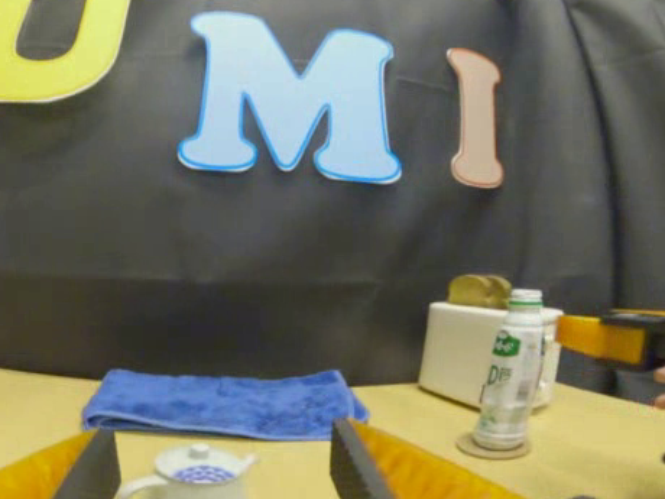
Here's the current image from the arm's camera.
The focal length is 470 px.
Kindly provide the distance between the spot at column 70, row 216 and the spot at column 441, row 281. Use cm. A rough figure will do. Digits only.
64
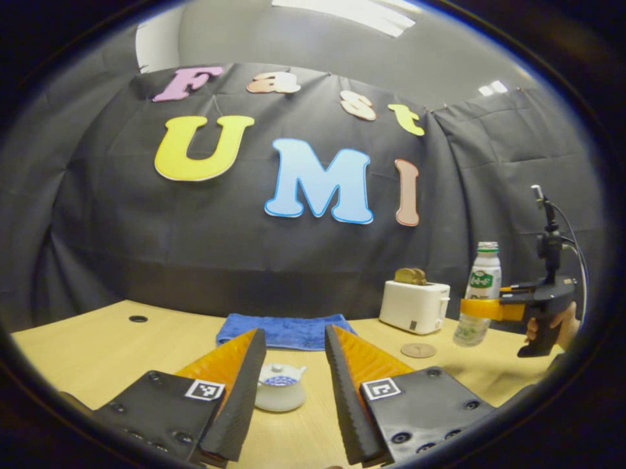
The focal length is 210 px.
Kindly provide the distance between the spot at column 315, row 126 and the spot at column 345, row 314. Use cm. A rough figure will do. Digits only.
83
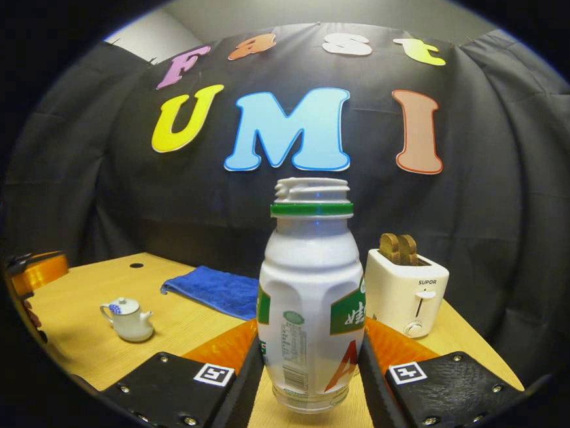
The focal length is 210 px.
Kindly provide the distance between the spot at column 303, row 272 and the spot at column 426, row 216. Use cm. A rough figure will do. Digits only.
53
